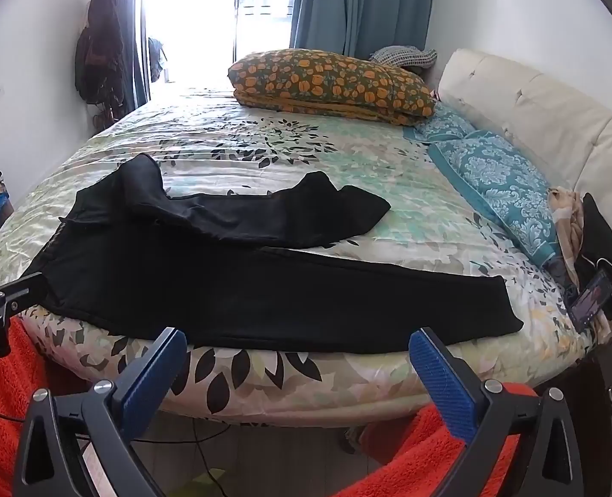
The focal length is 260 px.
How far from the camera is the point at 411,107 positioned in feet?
3.352

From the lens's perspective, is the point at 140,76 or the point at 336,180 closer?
the point at 336,180

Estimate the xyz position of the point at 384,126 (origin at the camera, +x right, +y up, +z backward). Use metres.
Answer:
(0.366, 0.562, -1.090)

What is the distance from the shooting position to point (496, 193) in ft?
1.974

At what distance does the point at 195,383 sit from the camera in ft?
0.891

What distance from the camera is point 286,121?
1007 mm

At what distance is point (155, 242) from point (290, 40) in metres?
2.336

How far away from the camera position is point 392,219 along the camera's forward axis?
1.851 ft

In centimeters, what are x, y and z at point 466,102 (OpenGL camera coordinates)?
(86.8, 78.7, -105.9)

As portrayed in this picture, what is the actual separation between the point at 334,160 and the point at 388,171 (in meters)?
0.169

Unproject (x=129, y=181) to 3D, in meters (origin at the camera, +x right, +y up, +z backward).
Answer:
(-0.334, 0.129, -0.409)

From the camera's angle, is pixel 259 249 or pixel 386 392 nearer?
pixel 386 392

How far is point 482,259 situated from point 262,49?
104.88 inches

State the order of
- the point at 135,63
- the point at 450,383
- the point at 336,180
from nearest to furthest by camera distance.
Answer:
1. the point at 450,383
2. the point at 336,180
3. the point at 135,63

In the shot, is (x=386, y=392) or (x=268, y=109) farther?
(x=268, y=109)

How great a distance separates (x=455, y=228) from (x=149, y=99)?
329.5 centimetres

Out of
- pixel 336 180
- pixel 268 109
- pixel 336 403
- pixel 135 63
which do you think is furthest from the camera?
pixel 135 63

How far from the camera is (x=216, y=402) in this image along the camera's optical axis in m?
0.271

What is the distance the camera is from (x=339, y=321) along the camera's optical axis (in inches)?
13.60

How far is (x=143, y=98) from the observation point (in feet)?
7.255

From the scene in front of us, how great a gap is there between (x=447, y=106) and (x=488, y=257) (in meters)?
1.142

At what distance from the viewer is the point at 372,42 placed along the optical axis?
185.2cm

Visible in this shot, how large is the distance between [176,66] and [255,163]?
3229 mm
